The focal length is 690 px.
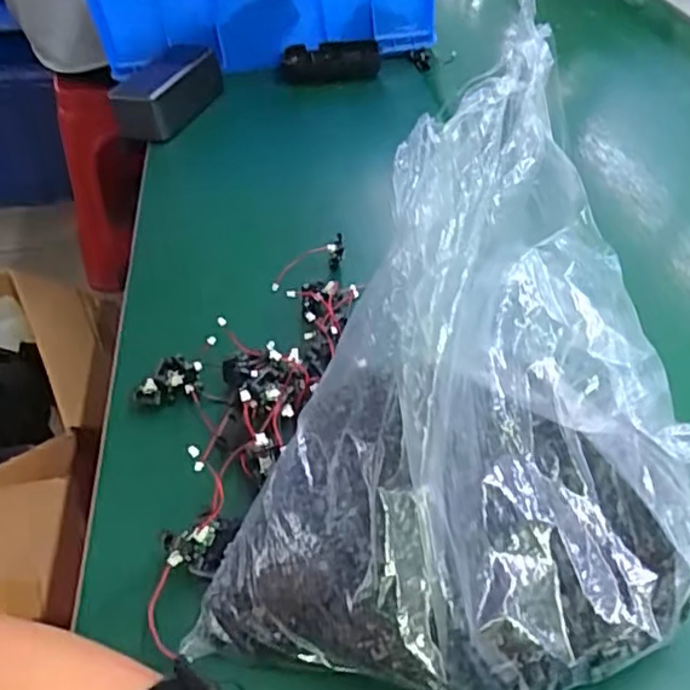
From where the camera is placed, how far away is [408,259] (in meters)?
0.279

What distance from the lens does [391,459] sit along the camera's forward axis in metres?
0.285

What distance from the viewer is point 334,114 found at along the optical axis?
80.6 cm

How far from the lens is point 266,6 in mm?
747

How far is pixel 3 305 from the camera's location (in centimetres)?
109.2

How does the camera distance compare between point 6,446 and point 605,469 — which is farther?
point 6,446

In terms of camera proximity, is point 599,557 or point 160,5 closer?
point 599,557

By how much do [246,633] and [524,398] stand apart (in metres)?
0.164

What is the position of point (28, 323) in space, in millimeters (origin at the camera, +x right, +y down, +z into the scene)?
(-481, -36, 1100)

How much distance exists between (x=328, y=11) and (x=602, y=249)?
544 mm

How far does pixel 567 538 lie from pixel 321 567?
0.104 metres

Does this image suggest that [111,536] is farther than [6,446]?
No

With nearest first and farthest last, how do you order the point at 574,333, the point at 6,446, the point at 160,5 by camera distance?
the point at 574,333, the point at 160,5, the point at 6,446

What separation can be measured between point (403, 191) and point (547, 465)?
14.0cm

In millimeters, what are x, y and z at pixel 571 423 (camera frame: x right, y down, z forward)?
(106, 36, 315)

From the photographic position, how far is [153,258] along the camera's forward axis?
2.950ft

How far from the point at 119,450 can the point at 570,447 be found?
0.255m

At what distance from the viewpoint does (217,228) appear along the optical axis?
867mm

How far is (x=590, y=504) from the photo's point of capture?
0.980ft

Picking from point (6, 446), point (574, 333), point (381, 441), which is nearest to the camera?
point (381, 441)

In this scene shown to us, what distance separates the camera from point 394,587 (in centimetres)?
28.0

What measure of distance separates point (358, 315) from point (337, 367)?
1.16 inches

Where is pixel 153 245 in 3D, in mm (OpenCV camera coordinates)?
(-239, -127, 882)
